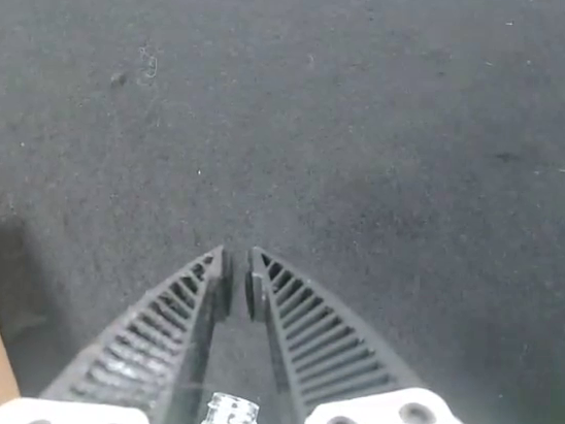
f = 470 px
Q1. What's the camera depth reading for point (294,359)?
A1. 94mm

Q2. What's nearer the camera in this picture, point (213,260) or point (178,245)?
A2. point (213,260)

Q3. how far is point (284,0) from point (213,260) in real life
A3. 185mm

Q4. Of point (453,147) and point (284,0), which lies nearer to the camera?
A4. point (453,147)

